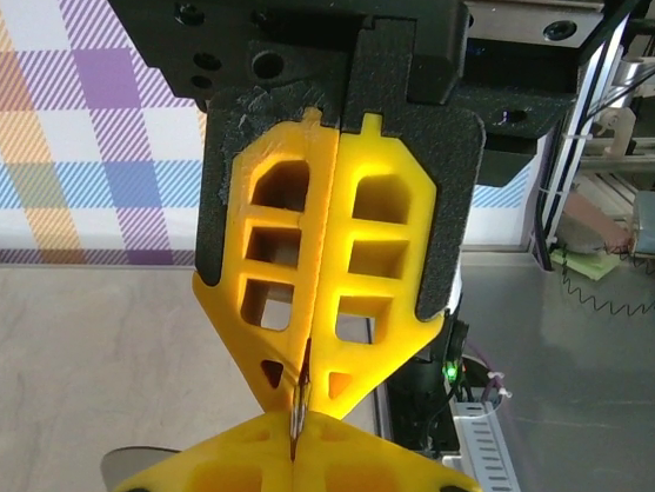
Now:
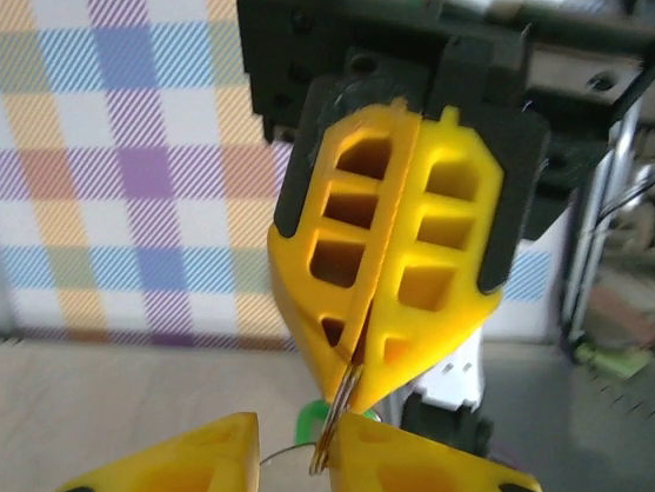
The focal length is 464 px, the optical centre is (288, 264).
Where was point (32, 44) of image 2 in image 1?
out of view
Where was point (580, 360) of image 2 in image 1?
[552, 265]
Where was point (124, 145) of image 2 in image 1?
[80, 48]
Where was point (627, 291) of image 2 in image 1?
[600, 198]
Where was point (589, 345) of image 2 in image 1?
[561, 251]
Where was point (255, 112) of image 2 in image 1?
moved
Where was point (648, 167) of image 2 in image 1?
[635, 66]
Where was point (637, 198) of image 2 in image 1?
[622, 99]
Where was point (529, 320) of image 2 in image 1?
[508, 228]
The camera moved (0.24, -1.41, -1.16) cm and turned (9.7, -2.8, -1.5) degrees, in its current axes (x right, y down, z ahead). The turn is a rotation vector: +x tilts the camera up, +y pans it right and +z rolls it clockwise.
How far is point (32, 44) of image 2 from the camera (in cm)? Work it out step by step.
Same point in image 1: out of view, so can't triangulate
Estimated depth ≈ 69.7 cm
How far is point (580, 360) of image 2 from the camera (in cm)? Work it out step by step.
Same point in image 1: (552, 265)
Lens distortion: small
Corrected for the turn = (552, 265) rotated by (-9.7, 2.8, 1.5) degrees = (586, 353)
Parallax in y = 353 - 360 = -7 px, too small to triangulate
Estimated depth ≈ 72.8 cm
